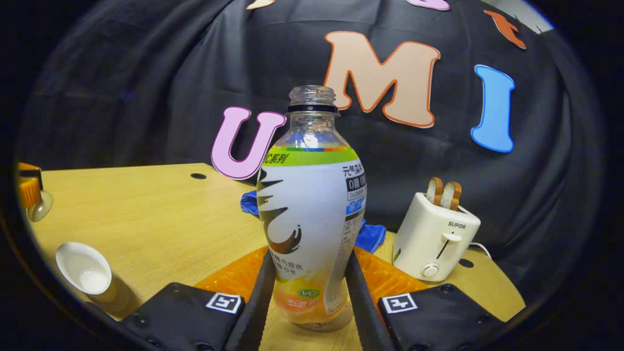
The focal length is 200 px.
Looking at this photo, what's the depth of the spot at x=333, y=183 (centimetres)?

The scene depth at the spot at x=333, y=183 is 8.3 centimeters.

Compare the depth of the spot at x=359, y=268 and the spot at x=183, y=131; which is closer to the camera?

Between the spot at x=359, y=268 and the spot at x=183, y=131, the one closer to the camera is the spot at x=359, y=268.

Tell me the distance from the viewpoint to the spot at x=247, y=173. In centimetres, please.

The spot at x=247, y=173 sits 62.1 centimeters from the camera.

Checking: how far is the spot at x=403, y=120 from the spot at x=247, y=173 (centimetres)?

A straight line from the spot at x=403, y=120 to the spot at x=247, y=173 would be 50.3 centimeters long.

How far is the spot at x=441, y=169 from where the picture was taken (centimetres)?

The image puts the spot at x=441, y=169 at a depth of 42.4 centimeters.

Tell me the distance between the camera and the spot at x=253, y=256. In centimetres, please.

The camera is separated from the spot at x=253, y=256 by 11.7 centimeters.

